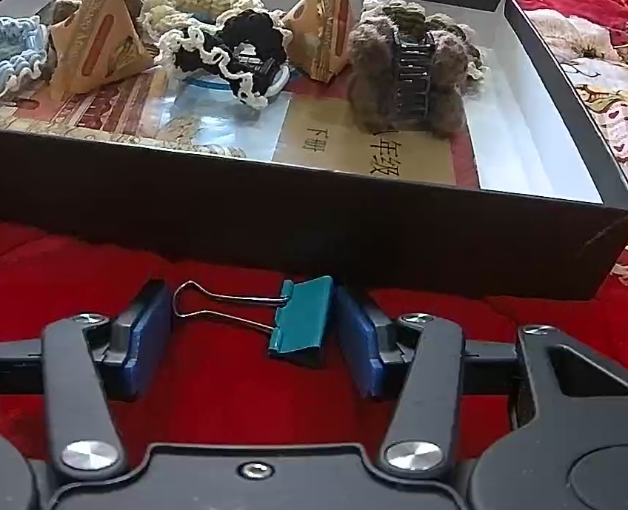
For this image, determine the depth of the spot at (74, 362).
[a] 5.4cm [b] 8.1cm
b
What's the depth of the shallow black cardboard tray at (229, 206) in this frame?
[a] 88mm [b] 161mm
b
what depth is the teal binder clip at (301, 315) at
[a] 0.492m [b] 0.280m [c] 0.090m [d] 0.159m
d
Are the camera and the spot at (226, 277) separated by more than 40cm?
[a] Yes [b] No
b
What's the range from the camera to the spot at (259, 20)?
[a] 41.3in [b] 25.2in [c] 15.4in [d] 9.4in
d
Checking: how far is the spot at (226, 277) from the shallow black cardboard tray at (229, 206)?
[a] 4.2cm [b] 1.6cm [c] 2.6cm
c
